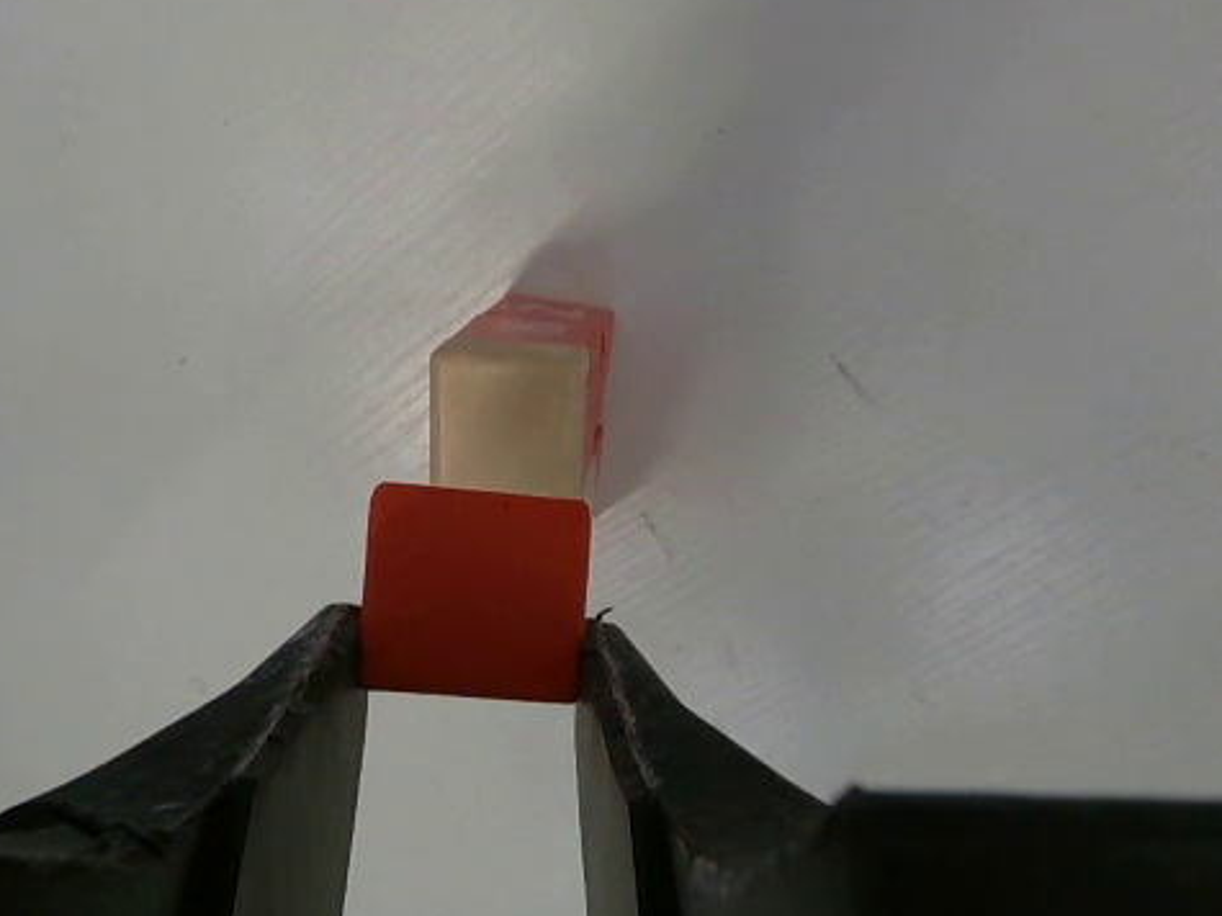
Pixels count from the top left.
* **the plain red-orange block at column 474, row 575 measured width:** 2.9 centimetres.
